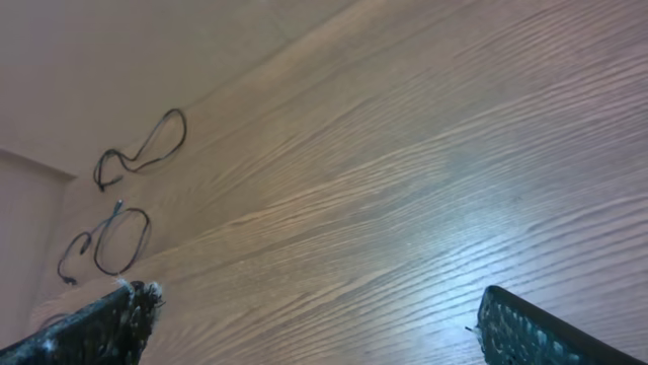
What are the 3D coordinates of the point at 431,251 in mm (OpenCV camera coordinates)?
(140, 89, 414)

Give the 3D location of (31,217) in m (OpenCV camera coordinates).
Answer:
(-0.832, 0.104, 0.935)

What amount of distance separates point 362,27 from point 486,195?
1.338 ft

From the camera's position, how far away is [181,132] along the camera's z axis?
81.1cm

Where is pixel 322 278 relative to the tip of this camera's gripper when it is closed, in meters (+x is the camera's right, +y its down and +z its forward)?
(0.002, 0.105, 0.380)

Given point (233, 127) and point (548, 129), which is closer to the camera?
point (548, 129)

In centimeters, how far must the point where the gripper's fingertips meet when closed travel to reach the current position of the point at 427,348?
34.5

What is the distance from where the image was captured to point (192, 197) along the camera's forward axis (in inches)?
27.32

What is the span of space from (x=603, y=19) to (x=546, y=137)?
178 millimetres

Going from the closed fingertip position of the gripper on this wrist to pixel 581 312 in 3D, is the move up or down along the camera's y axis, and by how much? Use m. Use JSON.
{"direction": "down", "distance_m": 0.096}

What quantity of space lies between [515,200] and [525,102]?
13.6cm

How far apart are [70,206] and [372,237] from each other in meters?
0.96

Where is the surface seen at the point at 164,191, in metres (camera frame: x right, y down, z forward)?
(-0.360, 0.023, 0.753)

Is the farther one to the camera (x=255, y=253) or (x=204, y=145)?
(x=204, y=145)

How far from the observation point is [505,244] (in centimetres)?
37.6

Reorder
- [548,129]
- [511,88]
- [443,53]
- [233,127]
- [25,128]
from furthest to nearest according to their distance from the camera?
[25,128] > [233,127] > [443,53] > [511,88] > [548,129]

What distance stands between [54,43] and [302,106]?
522 millimetres

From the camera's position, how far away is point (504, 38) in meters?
0.48

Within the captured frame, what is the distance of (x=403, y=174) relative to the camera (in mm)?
475

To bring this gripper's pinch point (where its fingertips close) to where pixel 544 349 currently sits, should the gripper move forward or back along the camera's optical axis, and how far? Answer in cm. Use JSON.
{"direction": "back", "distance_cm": 2.6}

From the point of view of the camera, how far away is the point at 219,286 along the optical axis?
1.850 feet

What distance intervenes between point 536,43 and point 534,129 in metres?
0.14

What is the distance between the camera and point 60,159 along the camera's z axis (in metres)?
0.95

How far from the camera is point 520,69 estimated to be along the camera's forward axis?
1.466 ft

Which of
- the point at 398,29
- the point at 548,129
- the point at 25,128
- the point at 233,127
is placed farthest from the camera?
the point at 25,128

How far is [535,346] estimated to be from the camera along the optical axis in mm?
72

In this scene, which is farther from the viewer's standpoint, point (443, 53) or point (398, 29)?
point (398, 29)
